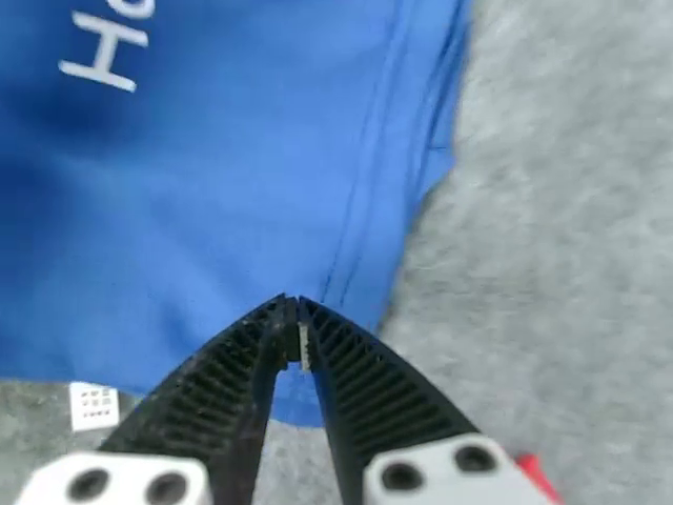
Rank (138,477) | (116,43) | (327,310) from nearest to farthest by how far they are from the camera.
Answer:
(138,477), (327,310), (116,43)

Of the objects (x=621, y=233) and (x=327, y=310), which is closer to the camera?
(x=327, y=310)

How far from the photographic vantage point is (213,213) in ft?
0.522

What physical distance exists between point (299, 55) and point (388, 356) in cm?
10.1

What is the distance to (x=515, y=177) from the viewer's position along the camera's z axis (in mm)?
170

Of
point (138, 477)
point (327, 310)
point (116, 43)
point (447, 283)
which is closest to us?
point (138, 477)

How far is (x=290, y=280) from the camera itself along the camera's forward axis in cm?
16.5

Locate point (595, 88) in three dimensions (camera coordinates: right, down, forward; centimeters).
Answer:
(9.4, -5.5, 16.9)

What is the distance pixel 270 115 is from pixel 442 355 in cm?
10.5

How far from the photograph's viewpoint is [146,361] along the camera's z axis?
16.2 centimetres

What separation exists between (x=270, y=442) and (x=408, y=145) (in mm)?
117

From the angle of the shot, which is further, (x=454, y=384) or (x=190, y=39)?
(x=454, y=384)

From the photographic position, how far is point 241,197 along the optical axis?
6.26 inches

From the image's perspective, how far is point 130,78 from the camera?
149mm

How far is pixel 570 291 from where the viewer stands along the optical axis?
0.591ft

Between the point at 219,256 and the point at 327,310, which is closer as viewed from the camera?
the point at 327,310

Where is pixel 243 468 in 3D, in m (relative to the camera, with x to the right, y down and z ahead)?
(-0.016, 0.041, 0.089)

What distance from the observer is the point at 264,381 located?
0.105 metres

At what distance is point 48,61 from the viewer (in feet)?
0.473

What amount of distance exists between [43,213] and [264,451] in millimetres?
111

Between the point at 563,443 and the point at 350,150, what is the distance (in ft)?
0.469

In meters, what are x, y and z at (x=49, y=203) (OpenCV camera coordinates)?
(-0.089, -0.013, 0.153)
